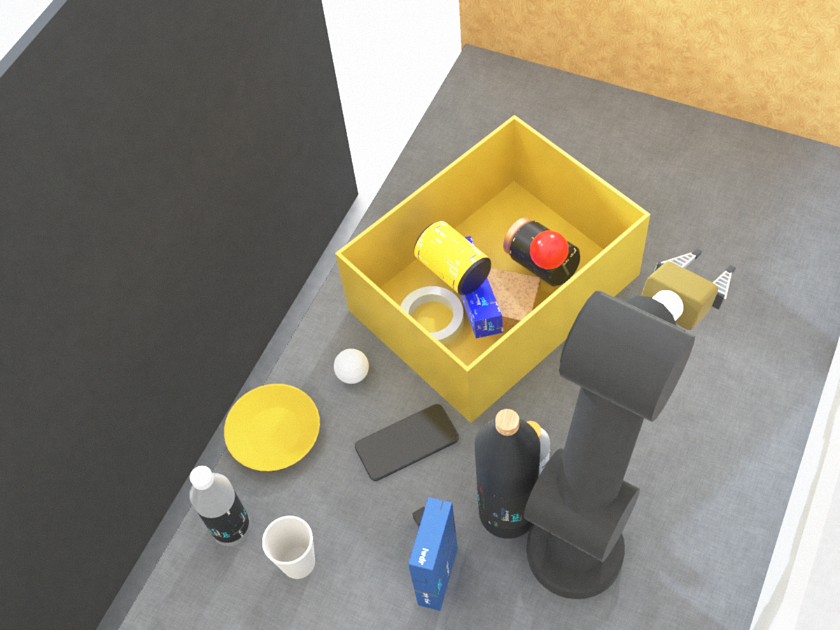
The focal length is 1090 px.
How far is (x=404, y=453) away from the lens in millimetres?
1709

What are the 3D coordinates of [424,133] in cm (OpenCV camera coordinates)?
(0.9, -34.3, 206.5)

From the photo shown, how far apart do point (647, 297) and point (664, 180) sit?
0.646 meters

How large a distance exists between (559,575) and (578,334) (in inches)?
19.47

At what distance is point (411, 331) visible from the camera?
1674 mm

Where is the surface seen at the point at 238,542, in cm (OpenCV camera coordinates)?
(-27.5, 34.5, 165.5)

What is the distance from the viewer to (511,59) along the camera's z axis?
2.150m

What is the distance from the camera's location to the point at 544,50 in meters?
2.101

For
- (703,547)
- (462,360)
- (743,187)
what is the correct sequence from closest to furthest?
(703,547)
(462,360)
(743,187)

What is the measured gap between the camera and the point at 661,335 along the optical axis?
1.199 meters

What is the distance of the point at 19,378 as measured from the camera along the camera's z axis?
1753 millimetres

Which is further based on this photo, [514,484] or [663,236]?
[663,236]

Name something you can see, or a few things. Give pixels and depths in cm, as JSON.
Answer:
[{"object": "bottle", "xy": [506, 473], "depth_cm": 143.4}, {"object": "plate", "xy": [271, 427], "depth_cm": 175.4}]

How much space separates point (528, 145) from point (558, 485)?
2.241ft

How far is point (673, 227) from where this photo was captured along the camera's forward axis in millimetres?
1910

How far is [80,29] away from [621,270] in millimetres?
919

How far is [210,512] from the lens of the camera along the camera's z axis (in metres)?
1.542

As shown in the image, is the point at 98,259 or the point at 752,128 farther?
the point at 752,128
